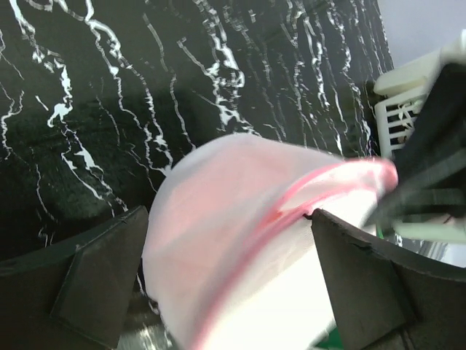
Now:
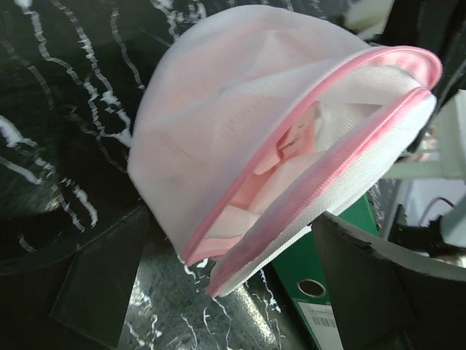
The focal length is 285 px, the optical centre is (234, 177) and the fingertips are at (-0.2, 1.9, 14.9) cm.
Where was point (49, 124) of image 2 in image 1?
[115, 156]
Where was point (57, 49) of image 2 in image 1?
[129, 103]
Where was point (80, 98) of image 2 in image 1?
[139, 139]
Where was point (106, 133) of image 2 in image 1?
[153, 167]
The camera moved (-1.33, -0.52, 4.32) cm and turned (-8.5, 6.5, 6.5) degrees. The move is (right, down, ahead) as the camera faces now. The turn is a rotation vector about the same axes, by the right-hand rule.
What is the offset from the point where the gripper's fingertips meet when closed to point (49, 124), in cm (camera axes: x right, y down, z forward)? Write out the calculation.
In image 1: (115, 156)
Lens distortion: small
With the camera's turn undone = (115, 156) rotated by (8.5, -6.5, -6.5) degrees = (68, 127)
Parallax in x = 68 - 49 = 19 px
Pixels from centre = 68 - 234 = -166 px
Depth = (focal length * move right - pixels from centre * move ahead) / parallax = (285 * (-1.33) - (-166) * 4.32) / 19 = (-379.05 - (-717.12)) / 19 = 338.07 / 19 = 17.8 cm
Right of the camera ~ -11.7 cm
Down from the camera ~ -3.4 cm
Offset = (right, down, depth) - fingertips = (-11.7, -3.4, 17.8) - (-0.2, 1.9, 14.9) = (-11.5, -5.3, 2.9) cm
If I closed now, would that point be between the fingertips? no
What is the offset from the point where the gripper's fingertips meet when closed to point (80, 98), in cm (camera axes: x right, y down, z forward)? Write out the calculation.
In image 1: (139, 139)
Lens distortion: small, but the parallax is too slight for a reliable depth
Depth by eye ~ 18.6 cm
Right of the camera ~ -10.2 cm
Down from the camera ~ -5.2 cm
Offset = (right, down, depth) - fingertips = (-10.2, -5.2, 18.6) - (-0.2, 1.9, 14.9) = (-10.0, -7.1, 3.7) cm
If I closed now, would that point be between the fingertips? no
